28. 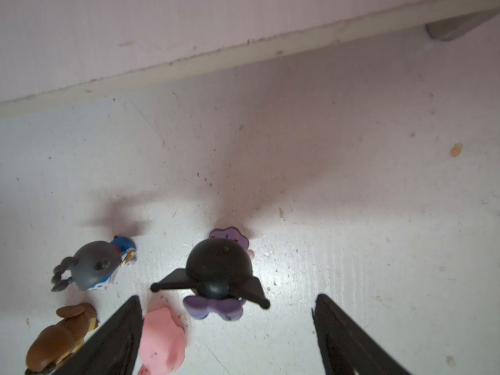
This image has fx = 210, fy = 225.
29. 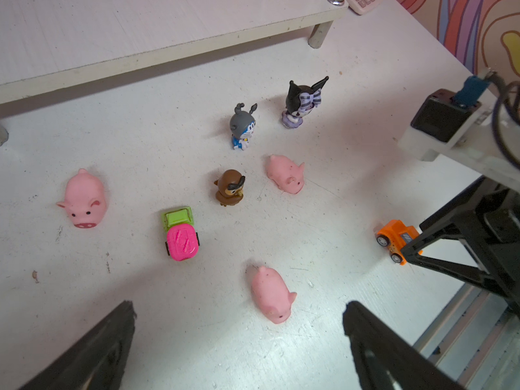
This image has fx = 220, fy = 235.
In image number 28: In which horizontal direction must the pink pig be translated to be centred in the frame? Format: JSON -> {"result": "right"}
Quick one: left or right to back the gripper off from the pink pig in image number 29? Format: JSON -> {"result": "right"}
